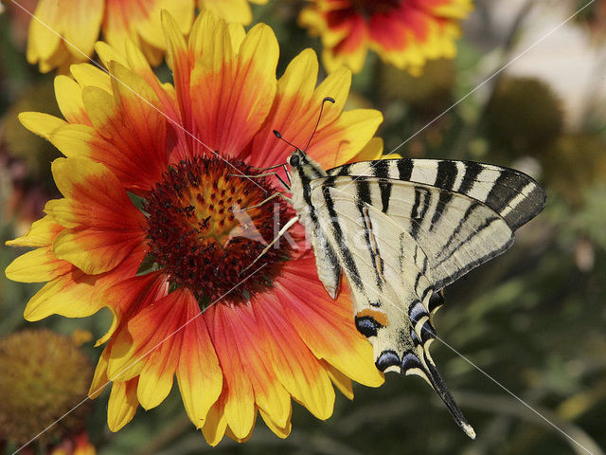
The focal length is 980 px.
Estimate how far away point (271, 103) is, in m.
0.181
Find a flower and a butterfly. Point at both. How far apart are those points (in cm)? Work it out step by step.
Flower: at (195, 231), depth ≈ 17.3 cm
Butterfly: at (407, 243), depth ≈ 17.3 cm
Difference in the image plane ≈ 3.7 cm
Depth difference = 17.3 − 17.3 = 0.0 cm
Straight-line distance = √(difference in the image plane² + depth difference²) = √(3.7² + 0.0²) = 3.7 cm
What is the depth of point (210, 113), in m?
0.182
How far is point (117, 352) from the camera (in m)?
0.154
